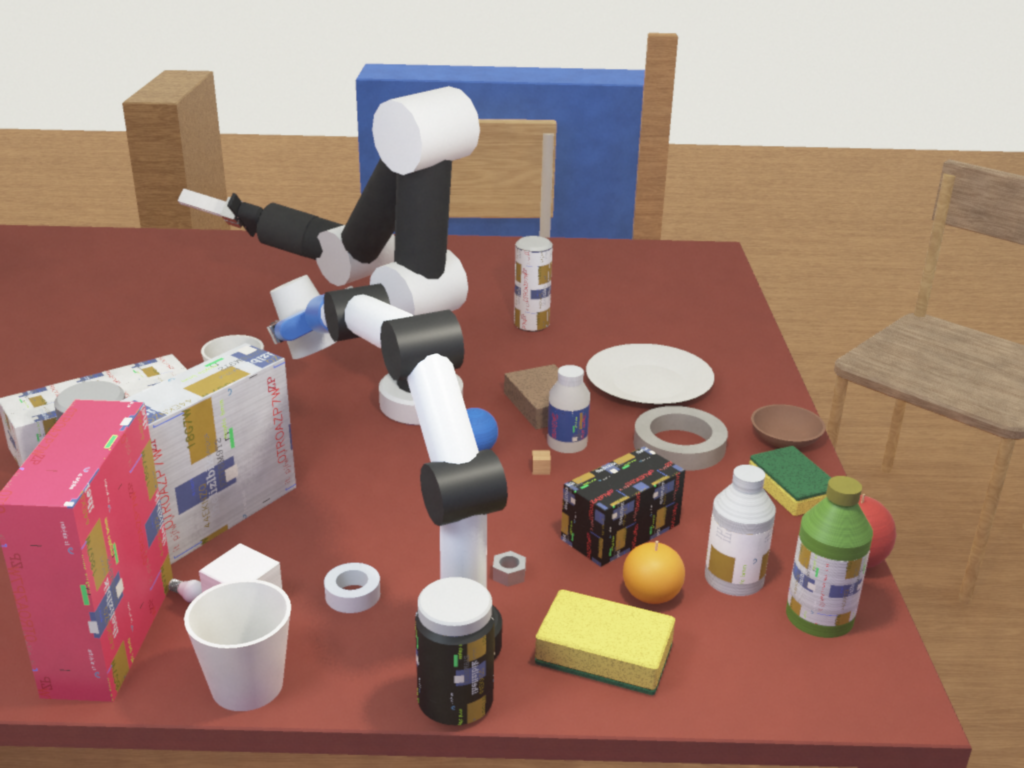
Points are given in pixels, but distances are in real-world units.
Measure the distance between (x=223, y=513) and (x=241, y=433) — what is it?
90 millimetres

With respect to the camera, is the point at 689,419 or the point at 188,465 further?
the point at 689,419

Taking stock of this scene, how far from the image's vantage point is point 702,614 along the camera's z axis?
3.534 feet

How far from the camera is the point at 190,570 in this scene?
1122 millimetres

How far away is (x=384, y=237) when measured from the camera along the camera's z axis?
1486 millimetres

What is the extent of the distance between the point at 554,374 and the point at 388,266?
0.914 ft

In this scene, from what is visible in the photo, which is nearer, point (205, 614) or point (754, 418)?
point (205, 614)

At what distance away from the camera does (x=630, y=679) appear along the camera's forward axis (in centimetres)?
97.8

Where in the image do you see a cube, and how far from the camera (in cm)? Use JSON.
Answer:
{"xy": [541, 462], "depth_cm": 128.3}

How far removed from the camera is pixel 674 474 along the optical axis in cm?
116.5

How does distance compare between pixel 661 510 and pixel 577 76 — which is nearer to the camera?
pixel 661 510

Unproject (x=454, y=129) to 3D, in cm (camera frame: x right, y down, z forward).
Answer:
(-6.4, -28.3, 122.0)

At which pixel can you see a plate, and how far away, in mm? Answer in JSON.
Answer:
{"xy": [650, 373], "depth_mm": 1512}

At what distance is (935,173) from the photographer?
17.368 ft

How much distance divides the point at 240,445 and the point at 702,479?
0.528 meters

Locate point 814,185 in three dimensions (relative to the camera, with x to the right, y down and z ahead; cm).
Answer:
(140.3, -92.1, 509.6)

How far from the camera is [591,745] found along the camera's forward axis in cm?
93.9

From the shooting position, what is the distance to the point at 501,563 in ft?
3.694

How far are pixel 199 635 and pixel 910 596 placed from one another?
195.2cm
